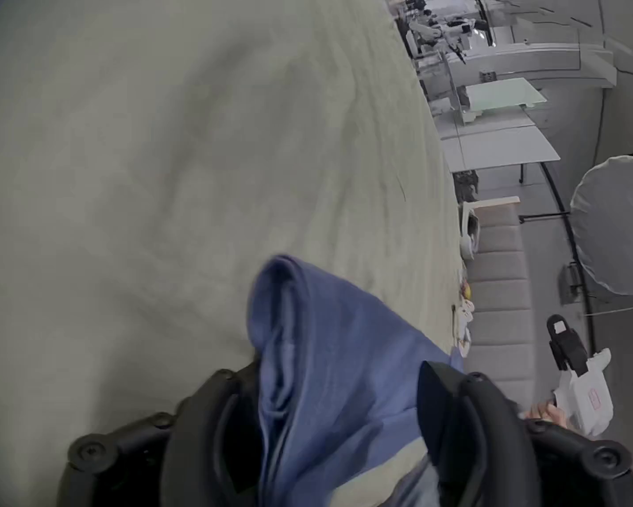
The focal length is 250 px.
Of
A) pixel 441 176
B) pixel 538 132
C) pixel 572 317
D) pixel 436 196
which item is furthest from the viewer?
pixel 572 317

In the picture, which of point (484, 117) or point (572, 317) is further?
point (572, 317)

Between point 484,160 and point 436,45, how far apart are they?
2.12 meters

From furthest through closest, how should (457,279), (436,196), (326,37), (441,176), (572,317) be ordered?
(572,317), (457,279), (441,176), (436,196), (326,37)

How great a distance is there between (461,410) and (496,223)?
4.625 feet

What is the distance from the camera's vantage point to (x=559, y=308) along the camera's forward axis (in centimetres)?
407.0

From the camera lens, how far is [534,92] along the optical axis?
2.30 m

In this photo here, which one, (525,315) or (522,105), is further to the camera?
(522,105)

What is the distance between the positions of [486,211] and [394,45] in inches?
43.90

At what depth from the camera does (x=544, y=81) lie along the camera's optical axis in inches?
121.54

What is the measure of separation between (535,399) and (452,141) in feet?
11.01

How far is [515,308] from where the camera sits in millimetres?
872

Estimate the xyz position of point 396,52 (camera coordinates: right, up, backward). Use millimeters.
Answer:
(158, 446, -420)

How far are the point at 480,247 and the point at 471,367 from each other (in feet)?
2.02

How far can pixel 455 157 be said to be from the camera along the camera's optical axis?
269.8cm

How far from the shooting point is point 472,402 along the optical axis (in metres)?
0.06

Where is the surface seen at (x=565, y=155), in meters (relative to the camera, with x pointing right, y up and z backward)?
(7.023, 2.934, -4.365)

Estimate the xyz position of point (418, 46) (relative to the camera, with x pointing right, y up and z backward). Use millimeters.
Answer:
(1392, 3135, -2714)

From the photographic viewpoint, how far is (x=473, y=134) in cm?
280.9

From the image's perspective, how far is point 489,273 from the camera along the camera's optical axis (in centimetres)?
102.2

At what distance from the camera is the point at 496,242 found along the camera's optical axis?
3.494 ft

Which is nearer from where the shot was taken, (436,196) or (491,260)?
(436,196)

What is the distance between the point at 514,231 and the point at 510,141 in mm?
2342
